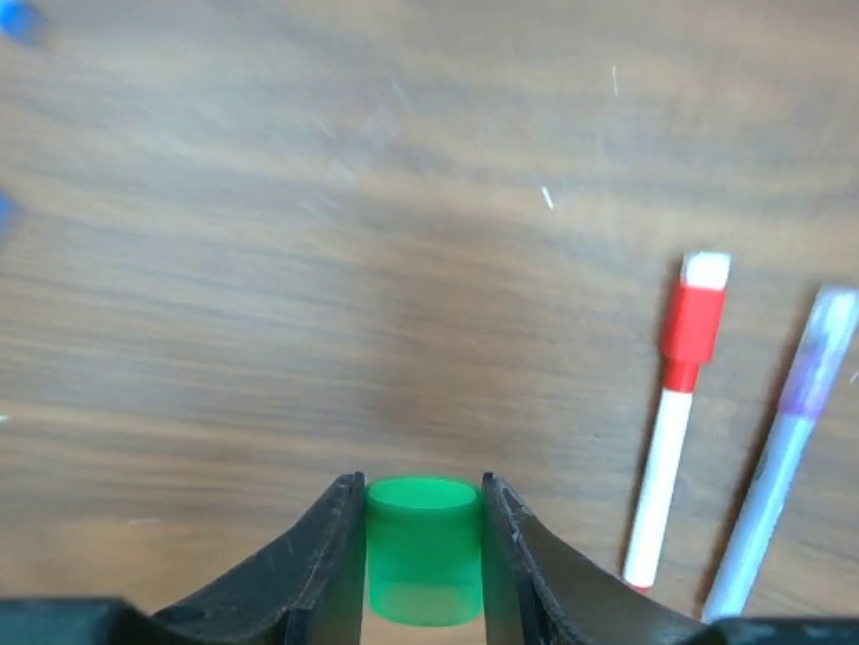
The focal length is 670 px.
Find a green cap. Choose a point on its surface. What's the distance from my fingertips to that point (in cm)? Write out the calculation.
Where the fingertips would meet: at (423, 490), depth ≈ 14.9 cm
Green cap: at (422, 519), depth ≈ 13.5 cm
Forward = object depth − fingertip depth = 13.5 − 14.9 = -1.4 cm
Right of the fingertips ≈ 0.0 cm
Down from the fingertips ≈ 0.4 cm
Total distance = √(forward² + right² + down²) = √((-1.4)² + 0.0² + 0.4²) = 1.5 cm
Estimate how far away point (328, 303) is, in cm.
21.0
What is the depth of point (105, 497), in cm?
23.1
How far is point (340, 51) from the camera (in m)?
0.19
